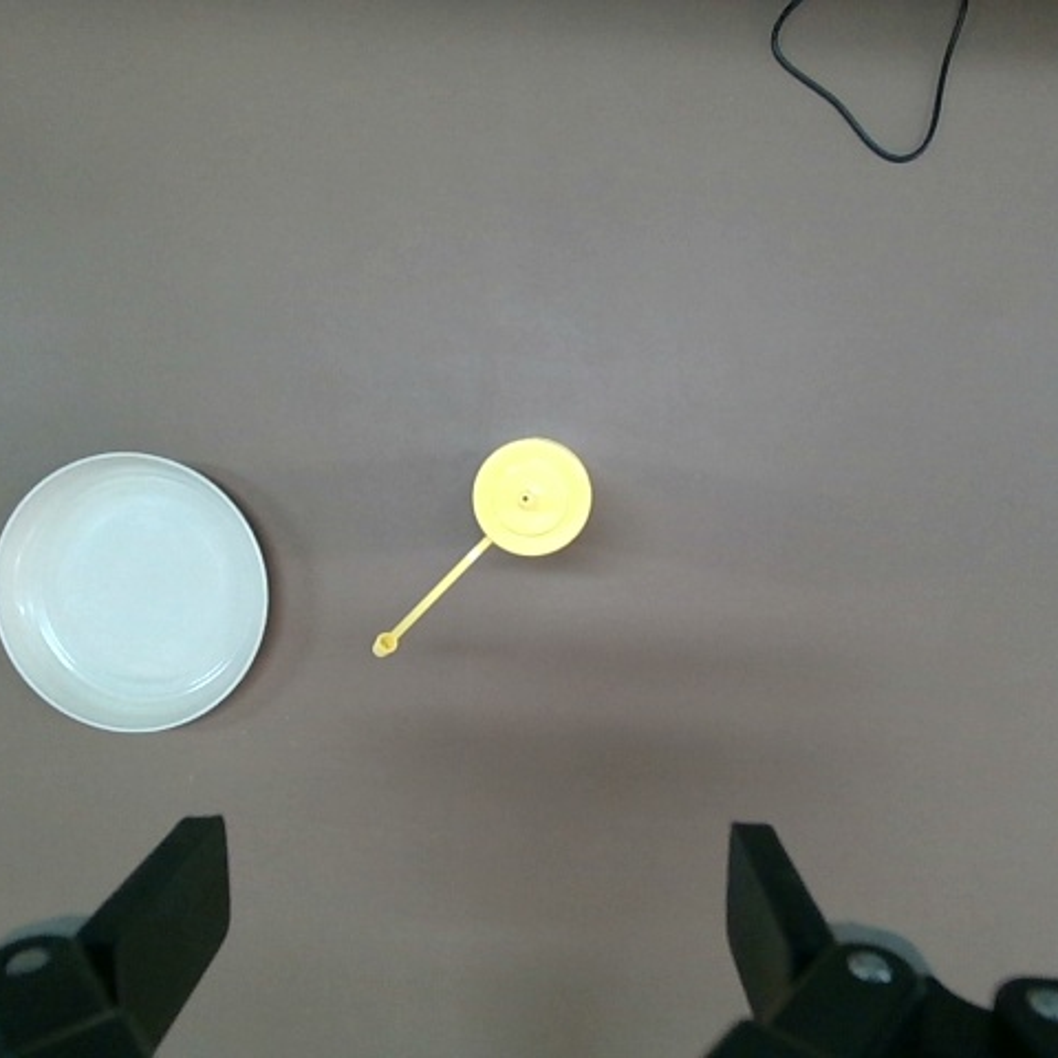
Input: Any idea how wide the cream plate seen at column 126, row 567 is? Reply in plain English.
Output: Measured across, the cream plate seen at column 126, row 567 comes to 19.6 centimetres.
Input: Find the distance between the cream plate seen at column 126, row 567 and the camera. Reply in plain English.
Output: From the viewpoint of this photo, the cream plate seen at column 126, row 567 is 61.5 centimetres away.
